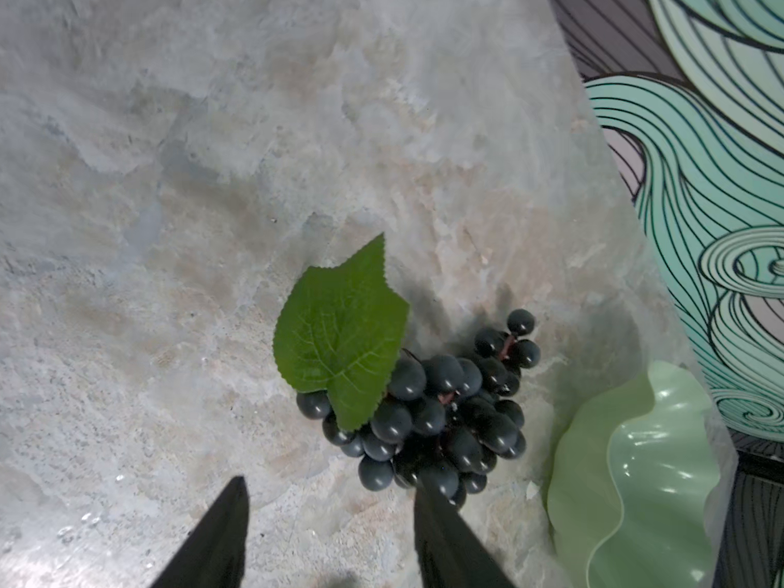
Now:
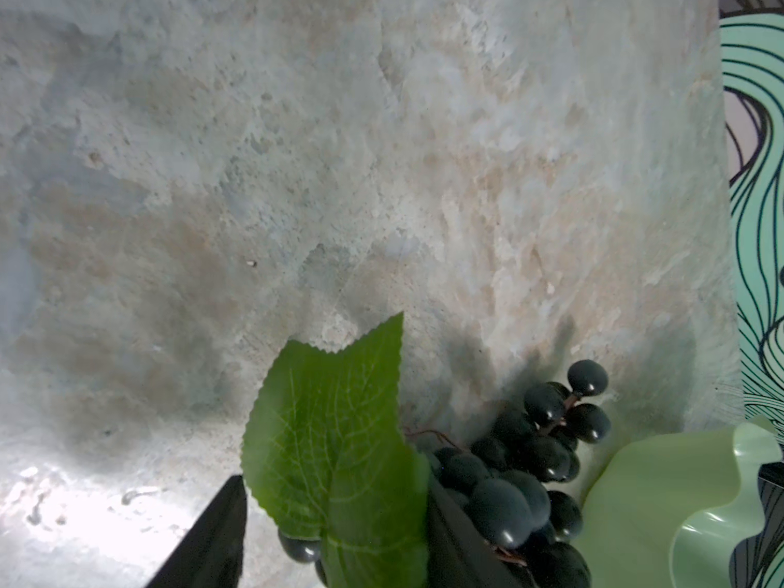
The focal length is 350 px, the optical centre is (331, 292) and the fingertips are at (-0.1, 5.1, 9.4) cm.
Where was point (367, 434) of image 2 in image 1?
[365, 296]
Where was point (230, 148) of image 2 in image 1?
[261, 154]
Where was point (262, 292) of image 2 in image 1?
[280, 238]
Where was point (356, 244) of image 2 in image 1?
[337, 214]
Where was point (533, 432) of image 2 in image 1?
[481, 358]
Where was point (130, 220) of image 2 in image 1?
[209, 190]
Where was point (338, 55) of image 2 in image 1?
[318, 106]
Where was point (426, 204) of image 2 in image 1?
[381, 193]
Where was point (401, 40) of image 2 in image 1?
[355, 97]
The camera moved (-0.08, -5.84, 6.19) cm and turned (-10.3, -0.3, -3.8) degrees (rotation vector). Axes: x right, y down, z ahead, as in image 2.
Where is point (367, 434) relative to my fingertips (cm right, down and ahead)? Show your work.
Same point in image 1: (365, 296)
Lens distortion: small
Corrected for the turn = (365, 296) rotated by (10.3, 0.3, 3.8) degrees = (369, 235)
Shift in y = 235 - 434 = -199 px
Pixels from centre = 235 - 292 = -57 px
Depth = (focal length · move down - pixels from centre · move ahead) / shift = (350 · (-5.84) - (-57) · 6.19) / (-199) = (-2044 - (-352.83)) / (-199) = -1691.17 / (-199) = 8.5 cm
Right of the camera ≈ 0.9 cm
Down from the camera ≈ 3.2 cm
From the fingertips = (right, down, depth) - fingertips = (0.9, 3.2, 8.5) - (-0.1, 5.1, 9.4) = (1.0, -1.9, -0.9) cm
Between the fingers? no
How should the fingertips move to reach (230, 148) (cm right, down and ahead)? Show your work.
Same point in image 1: (261, 154)
Lens distortion: small, but non-square pixels can throw off triangulation
Depth by eye ≈ 9.6 cm
Right of the camera ≈ -2.8 cm
Down from the camera ≈ -3.7 cm
From the fingertips = (right, down, depth) - fingertips = (-2.8, -3.7, 9.6) - (-0.1, 5.1, 9.4) = (-2.7, -8.8, 0.2) cm
Between the fingers? no
